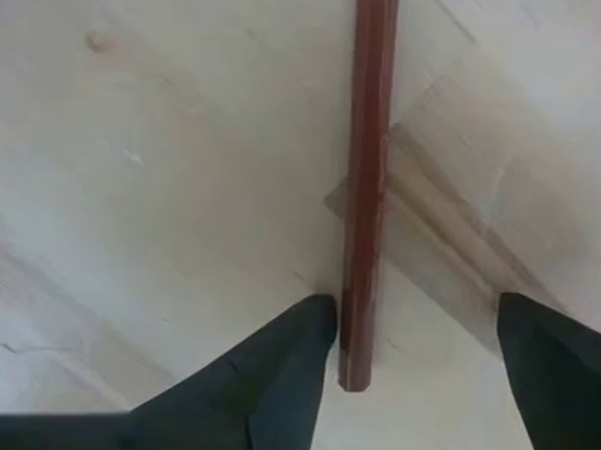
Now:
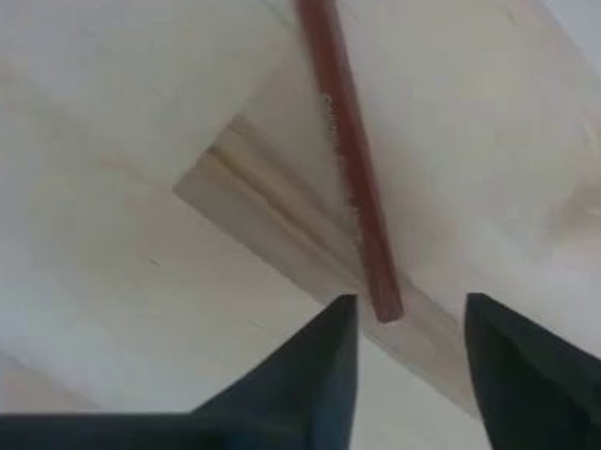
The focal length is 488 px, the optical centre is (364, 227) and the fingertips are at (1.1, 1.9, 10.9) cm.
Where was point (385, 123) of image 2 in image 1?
[554, 133]
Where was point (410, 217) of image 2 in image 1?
[573, 237]
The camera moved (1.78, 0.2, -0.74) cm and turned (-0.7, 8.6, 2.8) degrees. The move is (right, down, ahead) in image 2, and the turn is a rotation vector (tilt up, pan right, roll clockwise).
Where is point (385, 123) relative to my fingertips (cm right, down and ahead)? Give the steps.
Same point in image 1: (554, 133)
Lens distortion: small
With the camera's turn undone = (554, 133) rotated by (0.7, -8.6, -2.8) degrees = (469, 124)
Shift in x = 469 - 385 = 84 px
Pixels from centre = 469 - 364 = 105 px
Depth = (focal length × move right - pixels from centre × move ahead) / shift = (488 × 1.78 - 105 × (-0.74)) / 84 = (868.64 - (-77.7)) / 84 = 946.34 / 84 = 11.3 cm
Right of the camera = (x - centre x) × depth / focal length = (385 - 364) × 11.3 / 488 = 0.5 cm
Down from the camera = (y - centre y) × depth / focal length = (123 - 227) × 11.3 / 488 = -2.4 cm
Offset = (right, down, depth) - fingertips = (0.5, -2.4, 11.3) - (1.1, 1.9, 10.9) = (-0.6, -4.3, 0.4) cm
Would closing now pinch that exact spot? no
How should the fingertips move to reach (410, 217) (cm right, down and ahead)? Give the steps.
Same point in image 1: (573, 237)
Lens distortion: small
With the camera's turn undone = (573, 237) rotated by (0.7, -8.6, -2.8) degrees = (491, 223)
Shift in x = 491 - 410 = 81 px
Pixels from centre = 491 - 364 = 127 px
Depth = (focal length × move right - pixels from centre × move ahead) / shift = (488 × 1.78 - 127 × (-0.74)) / 81 = (868.64 - (-93.98)) / 81 = 962.62 / 81 = 11.9 cm
Right of the camera = (x - centre x) × depth / focal length = (410 - 364) × 11.9 / 488 = 1.1 cm
Down from the camera = (y - centre y) × depth / focal length = (217 - 227) × 11.9 / 488 = -0.2 cm
Offset = (right, down, depth) - fingertips = (1.1, -0.2, 11.9) - (1.1, 1.9, 10.9) = (0.0, -2.1, 1.0) cm
Would closing now pinch that exact spot? no
